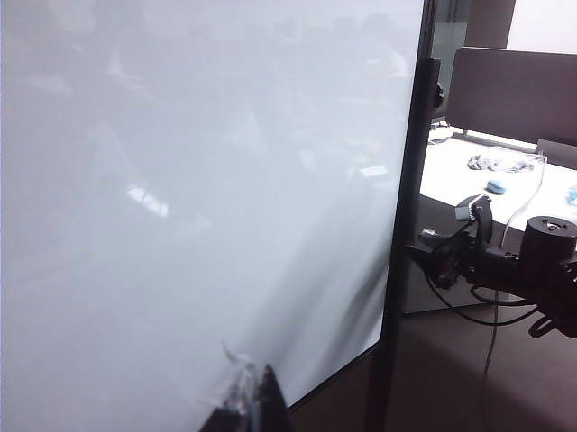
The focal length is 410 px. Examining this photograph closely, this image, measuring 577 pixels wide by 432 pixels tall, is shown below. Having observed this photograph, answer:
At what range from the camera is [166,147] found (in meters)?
0.343

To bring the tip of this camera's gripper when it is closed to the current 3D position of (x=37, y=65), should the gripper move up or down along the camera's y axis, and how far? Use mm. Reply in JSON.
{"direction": "up", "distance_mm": 137}

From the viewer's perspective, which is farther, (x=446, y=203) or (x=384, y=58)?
(x=446, y=203)

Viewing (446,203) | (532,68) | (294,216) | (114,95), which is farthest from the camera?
(532,68)

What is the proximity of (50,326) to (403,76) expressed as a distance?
481 millimetres

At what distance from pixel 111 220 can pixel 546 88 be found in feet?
5.213

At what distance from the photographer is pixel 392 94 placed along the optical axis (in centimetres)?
53.5

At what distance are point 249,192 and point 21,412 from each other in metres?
0.269

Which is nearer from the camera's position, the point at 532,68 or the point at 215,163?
the point at 215,163

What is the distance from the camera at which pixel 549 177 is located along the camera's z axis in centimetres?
129.4

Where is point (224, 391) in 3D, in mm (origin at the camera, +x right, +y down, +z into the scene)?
(-87, 211, 494)

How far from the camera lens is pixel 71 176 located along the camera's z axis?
0.301 metres

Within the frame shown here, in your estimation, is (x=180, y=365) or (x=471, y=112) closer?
(x=180, y=365)

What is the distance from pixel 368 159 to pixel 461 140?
4.327 ft

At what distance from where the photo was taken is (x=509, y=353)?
1.629 m

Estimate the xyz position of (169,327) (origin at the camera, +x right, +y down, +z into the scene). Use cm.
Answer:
(-12.5, 10.9, 40.6)

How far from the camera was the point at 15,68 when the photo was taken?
0.259 m

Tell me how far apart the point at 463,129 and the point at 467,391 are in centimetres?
103.5

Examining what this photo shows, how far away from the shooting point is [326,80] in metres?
0.447

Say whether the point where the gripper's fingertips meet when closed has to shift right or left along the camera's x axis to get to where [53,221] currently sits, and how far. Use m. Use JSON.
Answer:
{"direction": "left", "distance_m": 0.169}

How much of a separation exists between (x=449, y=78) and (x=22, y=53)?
74.13 inches

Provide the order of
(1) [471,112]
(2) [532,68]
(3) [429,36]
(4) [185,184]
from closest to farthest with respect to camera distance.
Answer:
(4) [185,184] → (3) [429,36] → (2) [532,68] → (1) [471,112]

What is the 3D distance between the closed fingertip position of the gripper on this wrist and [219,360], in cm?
40.4

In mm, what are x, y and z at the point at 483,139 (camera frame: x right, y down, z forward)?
(783, -323, 1718)

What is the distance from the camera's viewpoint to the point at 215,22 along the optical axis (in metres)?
0.342

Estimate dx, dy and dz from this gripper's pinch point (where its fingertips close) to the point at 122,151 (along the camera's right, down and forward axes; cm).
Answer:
(-12.6, -8.9, 22.5)

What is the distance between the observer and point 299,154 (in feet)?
1.487
